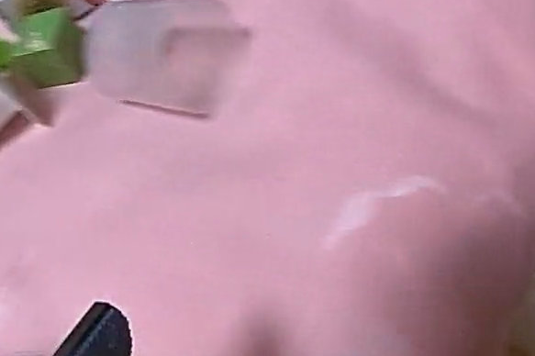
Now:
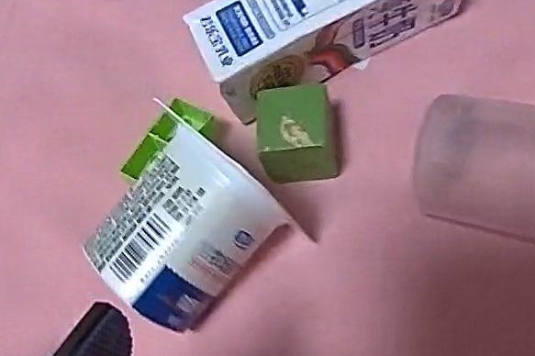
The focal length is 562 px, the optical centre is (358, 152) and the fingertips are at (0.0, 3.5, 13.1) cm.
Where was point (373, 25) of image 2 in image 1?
out of view
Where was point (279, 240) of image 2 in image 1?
[20, 124]
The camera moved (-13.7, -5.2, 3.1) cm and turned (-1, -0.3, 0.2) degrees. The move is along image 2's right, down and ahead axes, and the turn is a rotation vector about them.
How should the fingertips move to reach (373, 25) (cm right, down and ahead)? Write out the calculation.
Match in image 1: out of view, so can't triangulate
Depth ≈ 23.6 cm
Right of the camera = (x - centre x) · depth / focal length = (373 - 358) · 23.6 / 562 = 0.6 cm
Down from the camera = (y - centre y) · depth / focal length = (25 - 152) · 23.6 / 562 = -5.3 cm
Offset = (right, down, depth) - fingertips = (0.6, -5.3, 23.6) - (0.0, 3.5, 13.1) = (0.6, -8.8, 10.5) cm
Between the fingers? no
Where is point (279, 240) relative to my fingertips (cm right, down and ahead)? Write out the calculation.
Match in image 1: (20, 124)
Lens distortion: too large to triangulate
Depth ≈ 21.9 cm
Right of the camera = (x - centre x) · depth / focal length = (279 - 358) · 21.9 / 562 = -3.1 cm
Down from the camera = (y - centre y) · depth / focal length = (240 - 152) · 21.9 / 562 = 3.4 cm
Offset = (right, down, depth) - fingertips = (-3.1, 3.4, 21.9) - (0.0, 3.5, 13.1) = (-3.1, -0.1, 8.8) cm
Between the fingers? no
